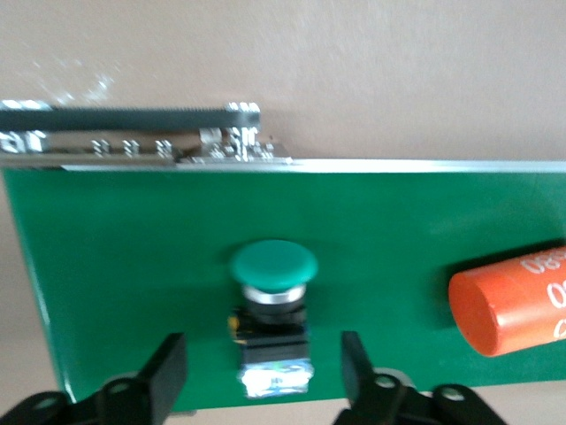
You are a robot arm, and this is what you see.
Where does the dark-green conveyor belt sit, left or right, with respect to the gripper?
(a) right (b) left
(b)

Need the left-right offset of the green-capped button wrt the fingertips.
0.4 cm right

